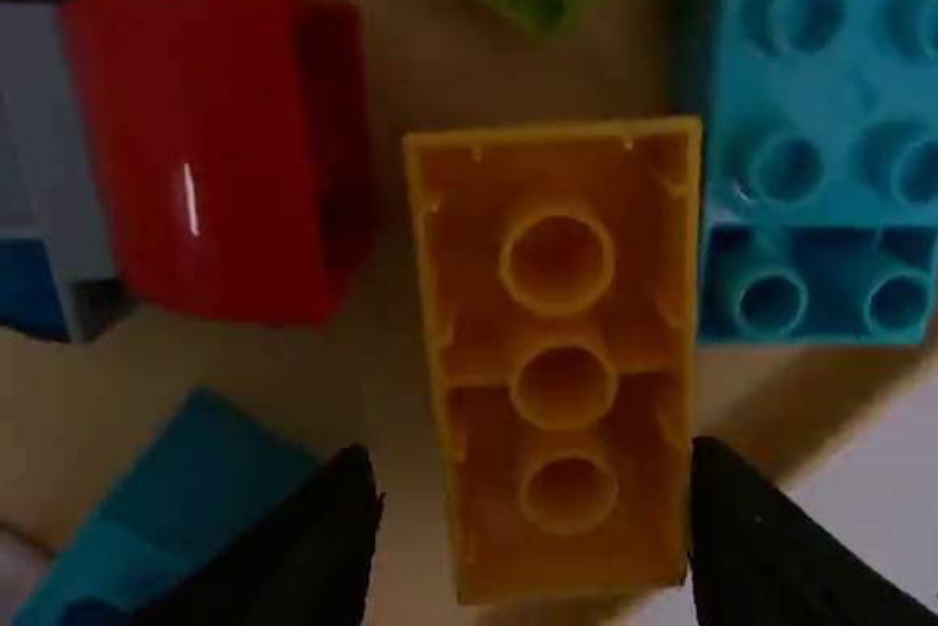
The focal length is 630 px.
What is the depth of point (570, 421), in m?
0.069
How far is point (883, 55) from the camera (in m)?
0.070
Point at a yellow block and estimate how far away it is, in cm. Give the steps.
Position in the image: (555, 232)
Edges: (431, 369), (691, 352)
Size in the image = √((691 - 431)² + (369 - 352)²) = 261 px
Actual size ≈ 2.8 cm
Distance = focal length × actual size / size in the image = 630 × 2.8 / 261 = 6.8 cm
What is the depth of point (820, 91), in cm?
7.1
